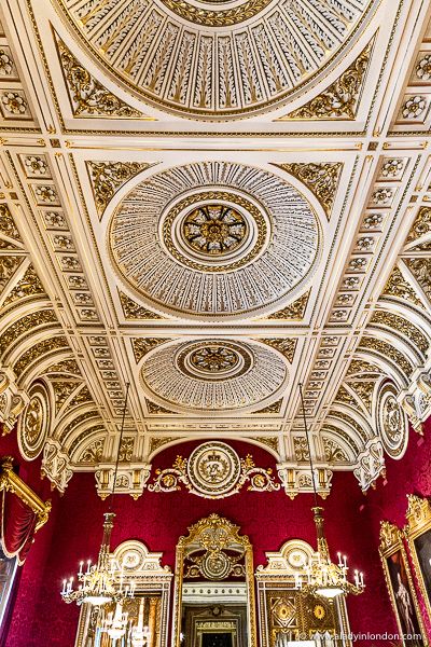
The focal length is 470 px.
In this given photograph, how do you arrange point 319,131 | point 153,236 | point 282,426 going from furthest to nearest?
point 282,426 > point 153,236 > point 319,131

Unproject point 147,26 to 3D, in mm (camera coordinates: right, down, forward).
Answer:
(-690, -2992, 4711)

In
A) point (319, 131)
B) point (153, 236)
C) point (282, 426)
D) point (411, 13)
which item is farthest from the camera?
point (282, 426)

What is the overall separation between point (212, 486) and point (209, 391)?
2.20 m

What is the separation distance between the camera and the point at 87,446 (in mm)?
10812

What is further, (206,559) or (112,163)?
(206,559)

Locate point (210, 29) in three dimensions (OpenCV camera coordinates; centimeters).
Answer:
(-5, -300, 478)

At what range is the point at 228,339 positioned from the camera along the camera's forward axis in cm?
834

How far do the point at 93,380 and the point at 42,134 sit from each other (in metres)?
5.22

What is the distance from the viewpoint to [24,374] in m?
8.04

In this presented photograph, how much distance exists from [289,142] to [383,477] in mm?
6913

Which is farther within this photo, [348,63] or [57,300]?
[57,300]

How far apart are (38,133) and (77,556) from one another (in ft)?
26.8

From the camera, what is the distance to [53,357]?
8438 mm

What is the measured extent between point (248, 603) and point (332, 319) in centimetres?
573

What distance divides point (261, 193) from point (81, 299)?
3219mm

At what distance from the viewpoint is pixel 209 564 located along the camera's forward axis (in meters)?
9.52

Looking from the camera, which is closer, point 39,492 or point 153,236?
point 153,236

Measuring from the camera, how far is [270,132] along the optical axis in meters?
5.19

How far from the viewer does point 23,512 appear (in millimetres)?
8062

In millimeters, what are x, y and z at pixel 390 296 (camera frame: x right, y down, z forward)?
(2735, -429, 7301)

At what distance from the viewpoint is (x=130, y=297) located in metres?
7.21

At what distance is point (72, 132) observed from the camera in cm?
513
